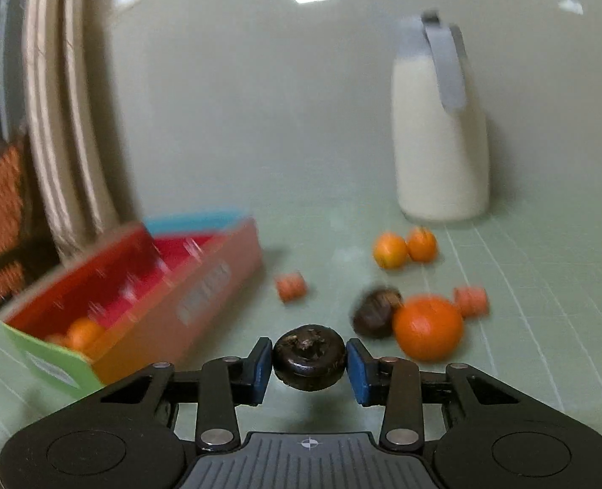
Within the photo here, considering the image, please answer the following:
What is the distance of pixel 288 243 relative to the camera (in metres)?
0.391

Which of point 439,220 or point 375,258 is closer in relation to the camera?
point 375,258

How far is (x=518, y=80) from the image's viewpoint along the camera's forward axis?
37.5cm

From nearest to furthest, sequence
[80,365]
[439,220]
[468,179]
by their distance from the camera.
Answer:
[80,365] < [468,179] < [439,220]

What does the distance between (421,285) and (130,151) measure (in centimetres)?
68.1

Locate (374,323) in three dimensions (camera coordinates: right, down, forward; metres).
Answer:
(0.046, 0.050, 0.193)

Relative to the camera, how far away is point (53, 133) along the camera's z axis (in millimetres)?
520

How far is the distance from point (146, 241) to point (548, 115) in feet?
2.129

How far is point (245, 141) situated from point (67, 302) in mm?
412

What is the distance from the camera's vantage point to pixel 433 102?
0.309m

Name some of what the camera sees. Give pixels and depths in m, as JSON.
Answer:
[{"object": "orange", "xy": [83, 333], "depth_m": 0.194}, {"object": "white thermos jug", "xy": [439, 147], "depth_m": 0.329}, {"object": "dark purple mangosteen", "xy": [309, 358], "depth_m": 0.117}]

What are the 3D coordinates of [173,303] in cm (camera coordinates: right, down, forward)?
(-8.7, 3.9, 20.0)

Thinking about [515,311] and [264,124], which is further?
[264,124]

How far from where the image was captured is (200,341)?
0.753ft

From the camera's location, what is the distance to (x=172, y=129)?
1.940ft

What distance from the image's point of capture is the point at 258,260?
1.116ft

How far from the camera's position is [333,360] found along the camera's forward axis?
11.6cm

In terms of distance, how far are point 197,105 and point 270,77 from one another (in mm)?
159
